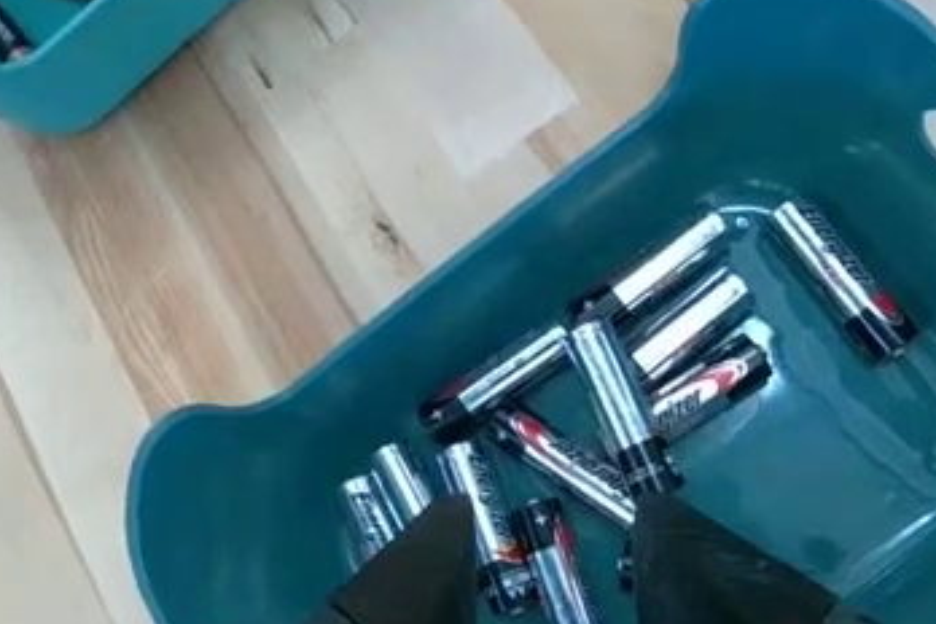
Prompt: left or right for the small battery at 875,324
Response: right

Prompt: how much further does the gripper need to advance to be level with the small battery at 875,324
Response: 0.123 m

